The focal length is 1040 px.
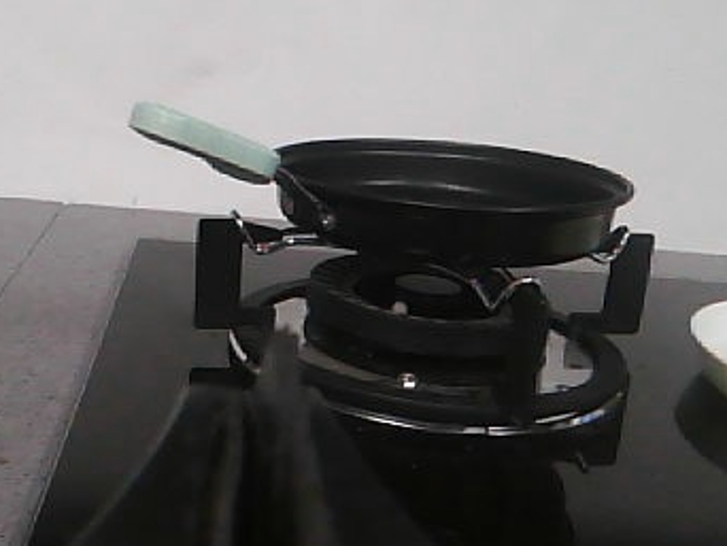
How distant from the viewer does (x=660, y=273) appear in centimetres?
72.2

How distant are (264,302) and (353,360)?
0.058 m

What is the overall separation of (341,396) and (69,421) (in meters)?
0.107

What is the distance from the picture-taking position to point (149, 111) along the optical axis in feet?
1.192

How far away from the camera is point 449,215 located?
0.383 m

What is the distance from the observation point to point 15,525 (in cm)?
32.0

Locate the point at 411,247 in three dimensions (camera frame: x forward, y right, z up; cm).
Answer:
(39.1, 1.8, 1.0)

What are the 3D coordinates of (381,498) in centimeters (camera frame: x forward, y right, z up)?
(9.4, 0.1, -2.0)

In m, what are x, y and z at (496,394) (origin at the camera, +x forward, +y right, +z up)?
(0.420, 0.052, -0.047)

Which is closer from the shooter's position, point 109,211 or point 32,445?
point 32,445

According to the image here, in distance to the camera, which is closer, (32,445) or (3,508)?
(3,508)

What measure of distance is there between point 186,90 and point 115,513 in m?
0.642

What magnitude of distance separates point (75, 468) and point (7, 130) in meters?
0.412

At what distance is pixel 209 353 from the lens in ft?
1.536

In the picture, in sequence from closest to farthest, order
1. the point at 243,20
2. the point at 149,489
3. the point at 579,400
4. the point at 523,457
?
1. the point at 149,489
2. the point at 523,457
3. the point at 579,400
4. the point at 243,20

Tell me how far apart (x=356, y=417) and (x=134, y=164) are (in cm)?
36.5

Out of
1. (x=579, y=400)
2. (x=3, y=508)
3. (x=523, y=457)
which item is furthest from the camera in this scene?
(x=579, y=400)

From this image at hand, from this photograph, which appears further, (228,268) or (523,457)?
(228,268)

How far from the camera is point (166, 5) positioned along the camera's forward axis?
68.7cm

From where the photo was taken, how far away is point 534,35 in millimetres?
726

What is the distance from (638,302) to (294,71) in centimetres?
30.5

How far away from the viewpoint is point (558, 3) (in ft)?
2.365

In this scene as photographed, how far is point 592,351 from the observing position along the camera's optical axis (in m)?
0.498
